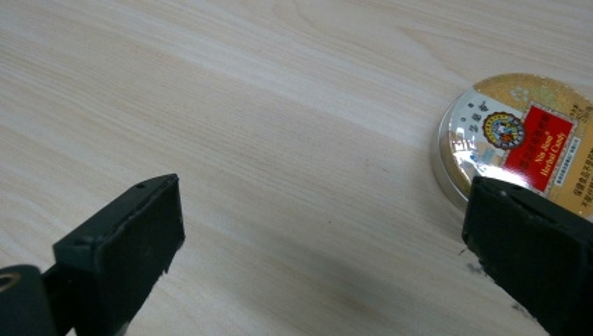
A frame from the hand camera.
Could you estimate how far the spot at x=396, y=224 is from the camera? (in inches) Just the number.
5.7
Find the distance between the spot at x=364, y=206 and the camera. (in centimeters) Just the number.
14.9
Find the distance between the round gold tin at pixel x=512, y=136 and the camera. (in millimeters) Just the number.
130
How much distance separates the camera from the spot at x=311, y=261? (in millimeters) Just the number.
143
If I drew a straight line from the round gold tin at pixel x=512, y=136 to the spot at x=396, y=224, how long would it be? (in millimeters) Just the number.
63
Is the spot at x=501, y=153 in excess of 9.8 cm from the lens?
yes
